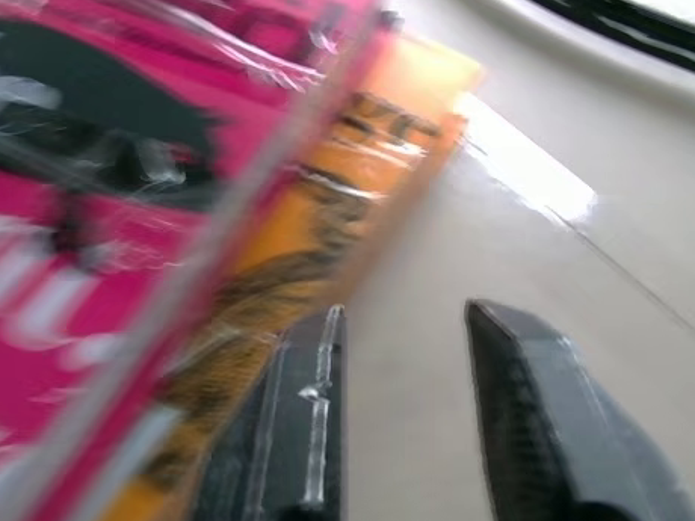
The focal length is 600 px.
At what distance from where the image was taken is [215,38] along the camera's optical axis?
0.540 ft

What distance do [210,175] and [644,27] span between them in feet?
0.60

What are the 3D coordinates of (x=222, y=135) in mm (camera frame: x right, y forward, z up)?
(-31, 147, 31)

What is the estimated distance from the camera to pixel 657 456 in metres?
0.06

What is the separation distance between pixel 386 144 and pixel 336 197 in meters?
0.03

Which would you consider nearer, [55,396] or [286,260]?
[55,396]

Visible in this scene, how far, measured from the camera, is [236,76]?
158 mm

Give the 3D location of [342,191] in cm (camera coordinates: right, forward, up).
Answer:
(-0.1, 17.4, 2.0)

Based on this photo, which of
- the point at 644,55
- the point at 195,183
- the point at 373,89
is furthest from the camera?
the point at 644,55

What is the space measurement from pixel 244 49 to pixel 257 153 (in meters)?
0.04

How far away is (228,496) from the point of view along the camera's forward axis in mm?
58

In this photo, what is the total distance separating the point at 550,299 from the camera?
18.1cm

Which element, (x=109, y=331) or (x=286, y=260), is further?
(x=286, y=260)

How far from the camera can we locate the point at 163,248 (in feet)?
0.42

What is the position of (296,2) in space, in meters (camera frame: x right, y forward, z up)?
(-0.015, 0.175, 0.076)

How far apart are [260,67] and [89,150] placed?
0.163 ft

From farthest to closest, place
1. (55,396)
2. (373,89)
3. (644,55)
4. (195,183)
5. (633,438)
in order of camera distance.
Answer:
(644,55) → (373,89) → (195,183) → (55,396) → (633,438)

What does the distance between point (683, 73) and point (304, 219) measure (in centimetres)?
18.2

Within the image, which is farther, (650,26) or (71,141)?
(650,26)

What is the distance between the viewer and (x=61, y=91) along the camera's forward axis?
150mm

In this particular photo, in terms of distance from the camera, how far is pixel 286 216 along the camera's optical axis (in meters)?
0.17

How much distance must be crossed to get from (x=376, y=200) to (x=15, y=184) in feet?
0.30

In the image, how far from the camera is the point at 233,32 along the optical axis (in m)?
0.17
